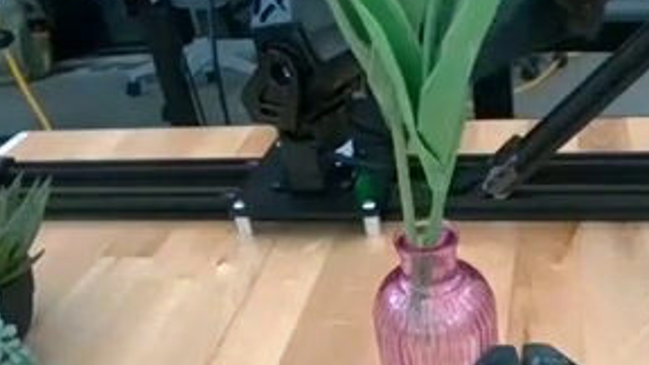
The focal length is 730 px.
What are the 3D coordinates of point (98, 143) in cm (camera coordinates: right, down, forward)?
(-22.7, -3.8, 79.2)

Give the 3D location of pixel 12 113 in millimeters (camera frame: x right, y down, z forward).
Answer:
(-1280, -274, 3287)

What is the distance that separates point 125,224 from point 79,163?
4.72 inches

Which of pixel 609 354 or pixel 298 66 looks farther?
pixel 298 66

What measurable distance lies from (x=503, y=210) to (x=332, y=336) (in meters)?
0.173

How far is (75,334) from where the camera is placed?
53.0 centimetres

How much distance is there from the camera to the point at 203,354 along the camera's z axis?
1.592ft

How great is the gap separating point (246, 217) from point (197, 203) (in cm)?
6.1

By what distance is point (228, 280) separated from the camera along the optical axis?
55.6 cm

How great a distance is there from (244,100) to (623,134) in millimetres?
336

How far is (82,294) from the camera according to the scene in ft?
1.885

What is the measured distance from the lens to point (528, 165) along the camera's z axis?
0.526m

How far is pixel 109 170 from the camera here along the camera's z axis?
71.7 cm

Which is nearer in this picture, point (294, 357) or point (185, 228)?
point (294, 357)

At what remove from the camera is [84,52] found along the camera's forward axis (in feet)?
12.415

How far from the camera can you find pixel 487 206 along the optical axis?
0.556m

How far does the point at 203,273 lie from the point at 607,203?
311mm

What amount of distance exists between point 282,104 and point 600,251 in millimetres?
255

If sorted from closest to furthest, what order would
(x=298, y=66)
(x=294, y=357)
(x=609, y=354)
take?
(x=609, y=354) → (x=294, y=357) → (x=298, y=66)

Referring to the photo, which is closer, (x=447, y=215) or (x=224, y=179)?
(x=447, y=215)

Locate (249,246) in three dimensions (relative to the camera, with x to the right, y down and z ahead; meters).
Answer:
(-0.058, 0.052, 0.593)

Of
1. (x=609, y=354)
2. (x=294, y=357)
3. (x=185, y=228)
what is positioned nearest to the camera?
(x=609, y=354)

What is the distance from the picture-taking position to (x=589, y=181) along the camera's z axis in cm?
55.8
